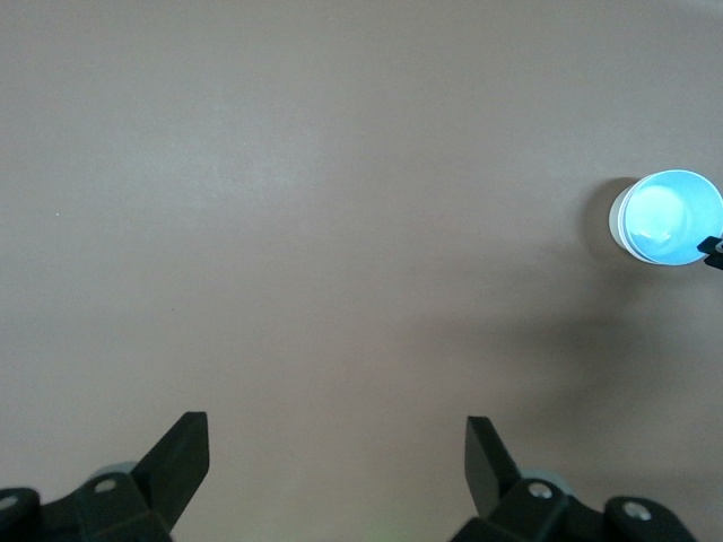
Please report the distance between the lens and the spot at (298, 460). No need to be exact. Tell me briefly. Maybe 0.66 meters.
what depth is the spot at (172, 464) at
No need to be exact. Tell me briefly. That's 0.13 meters.
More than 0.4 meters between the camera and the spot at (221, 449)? yes
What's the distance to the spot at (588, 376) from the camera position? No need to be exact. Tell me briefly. Roughly 0.63 meters.
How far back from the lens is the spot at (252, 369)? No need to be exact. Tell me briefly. 0.64 meters or so.
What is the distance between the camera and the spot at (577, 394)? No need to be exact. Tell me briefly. Roughly 0.64 meters.
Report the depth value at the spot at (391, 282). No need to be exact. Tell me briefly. The spot at (391, 282) sits about 0.62 meters away.
